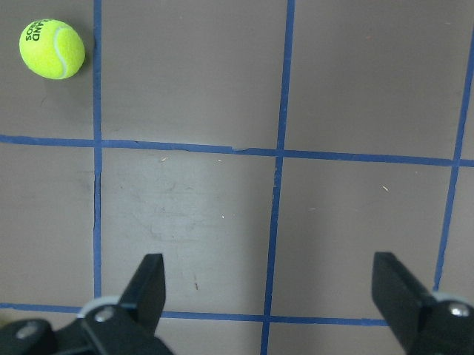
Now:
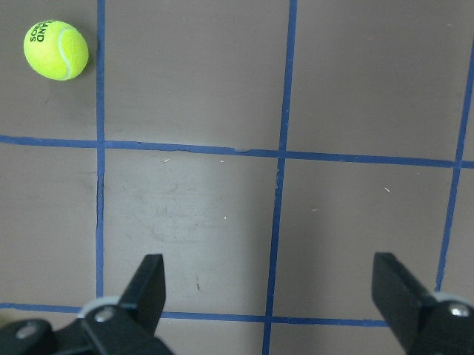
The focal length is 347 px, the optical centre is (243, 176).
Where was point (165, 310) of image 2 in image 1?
[164, 309]
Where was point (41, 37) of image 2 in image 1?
[37, 36]
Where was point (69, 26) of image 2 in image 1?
[65, 25]
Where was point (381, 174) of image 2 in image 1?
[379, 172]
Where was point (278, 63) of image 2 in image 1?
[276, 61]
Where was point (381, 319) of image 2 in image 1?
[381, 318]
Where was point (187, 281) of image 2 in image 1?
[185, 280]
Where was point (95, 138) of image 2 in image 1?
[92, 137]
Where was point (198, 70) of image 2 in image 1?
[196, 69]
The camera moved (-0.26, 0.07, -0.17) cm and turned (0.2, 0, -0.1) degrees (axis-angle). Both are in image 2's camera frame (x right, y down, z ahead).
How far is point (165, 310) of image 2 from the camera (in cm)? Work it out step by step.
Same point in image 1: (164, 309)
Lens distortion: small
With the camera's turn undone = (164, 309) rotated by (-0.2, 0, 0.1) degrees = (164, 310)
Parallax in x = 164 - 165 = -1 px, too small to triangulate
Depth by eye ≈ 48.8 cm
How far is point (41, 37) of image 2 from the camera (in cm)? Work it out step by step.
Same point in image 1: (37, 36)
Lens distortion: small
With the camera's turn undone = (37, 36) rotated by (-0.2, 0, 0.1) degrees = (38, 37)
Parallax in x = 38 - 41 = -3 px, too small to triangulate
Depth by eye ≈ 37.2 cm
